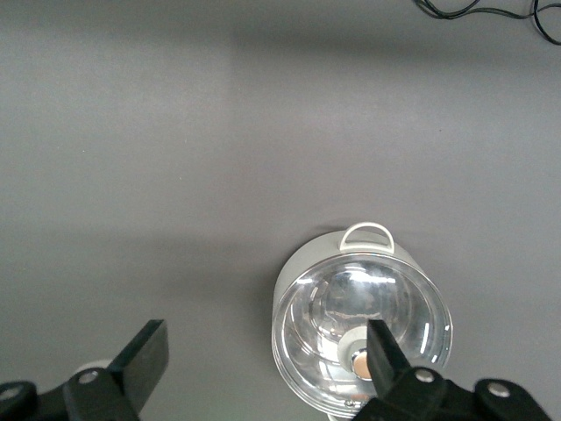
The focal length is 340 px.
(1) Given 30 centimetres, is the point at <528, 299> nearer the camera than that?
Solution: No.
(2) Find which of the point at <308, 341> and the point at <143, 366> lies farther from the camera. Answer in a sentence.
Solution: That's the point at <308, 341>.
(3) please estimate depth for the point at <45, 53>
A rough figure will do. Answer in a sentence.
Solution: It's about 53 centimetres away.
